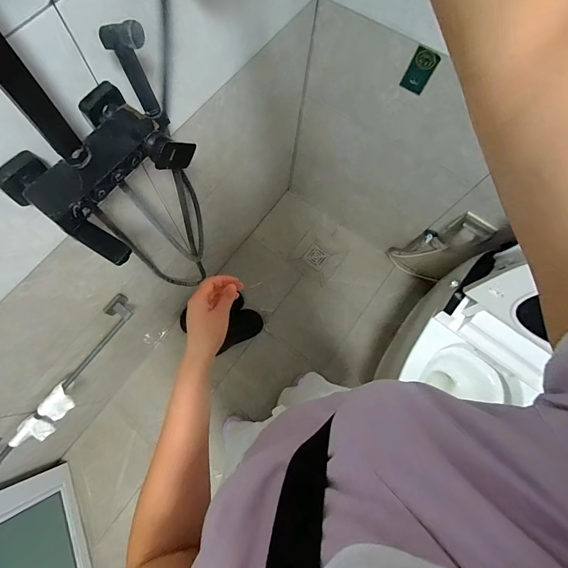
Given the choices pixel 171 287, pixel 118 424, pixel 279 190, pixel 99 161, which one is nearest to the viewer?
pixel 99 161

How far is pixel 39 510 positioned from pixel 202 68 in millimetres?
1388

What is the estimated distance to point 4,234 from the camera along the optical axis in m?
0.47

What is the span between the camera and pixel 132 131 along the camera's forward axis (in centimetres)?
43.5

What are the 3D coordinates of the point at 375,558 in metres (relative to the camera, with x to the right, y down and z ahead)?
(0.044, 0.133, 0.185)

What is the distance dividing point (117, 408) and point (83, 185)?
1.17 meters

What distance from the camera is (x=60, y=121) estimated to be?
356mm

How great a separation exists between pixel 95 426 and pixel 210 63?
1321mm

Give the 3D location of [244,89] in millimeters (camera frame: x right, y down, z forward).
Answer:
(-97, -478, 781)

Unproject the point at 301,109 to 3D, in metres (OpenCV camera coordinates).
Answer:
(0.060, -0.613, 1.136)

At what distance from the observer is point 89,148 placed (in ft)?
1.38

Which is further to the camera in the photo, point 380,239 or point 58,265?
point 380,239

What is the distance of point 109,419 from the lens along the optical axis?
51.55 inches

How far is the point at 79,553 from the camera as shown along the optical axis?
1179mm

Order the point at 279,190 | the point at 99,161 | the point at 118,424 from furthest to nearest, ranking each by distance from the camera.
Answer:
1. the point at 279,190
2. the point at 118,424
3. the point at 99,161

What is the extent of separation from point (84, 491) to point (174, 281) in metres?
0.91

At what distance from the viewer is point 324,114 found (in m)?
1.14

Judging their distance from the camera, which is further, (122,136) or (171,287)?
(171,287)

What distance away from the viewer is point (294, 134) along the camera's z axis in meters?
1.27

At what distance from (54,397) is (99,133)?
69.2 cm

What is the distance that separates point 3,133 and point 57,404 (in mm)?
686

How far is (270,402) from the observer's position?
4.896 feet

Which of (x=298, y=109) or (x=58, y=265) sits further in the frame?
(x=298, y=109)
